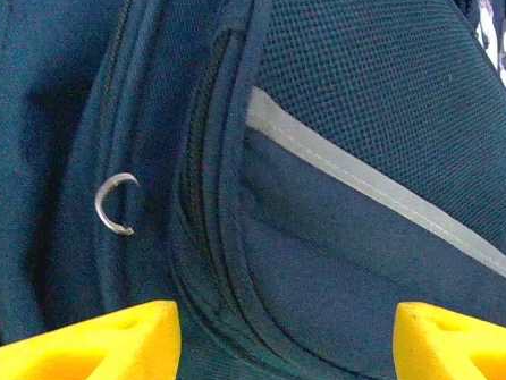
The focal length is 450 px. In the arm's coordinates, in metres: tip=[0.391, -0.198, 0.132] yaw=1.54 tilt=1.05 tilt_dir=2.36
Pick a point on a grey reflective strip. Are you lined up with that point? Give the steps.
Grey reflective strip: pixel (267, 117)
Going straight down, the gripper lands at: (170, 281)
Gap right in the image ~ 0.011 m
Gap up in the image ~ 0.044 m
Image right, in the arm's axes = (cos(yaw), sin(yaw)) = (cos(1.54), sin(1.54)) = (0.031, 1.000)
Image up, in the arm's axes = (-sin(yaw), cos(yaw)) = (-1.000, 0.031)
Move = gap right * image right + gap up * image up = 0.011 * (0.031, 1.000) + 0.044 * (-1.000, 0.031) = (-0.044, 0.012) m
Target = tip + move = (0.391, -0.198) + (-0.044, 0.012) = (0.347, -0.186) m
Length of the move = sqrt((-0.044)**2 + 0.012**2) = 0.046 m
Lined up (within 0.02 m)? 0.046 >= 0.02, so no
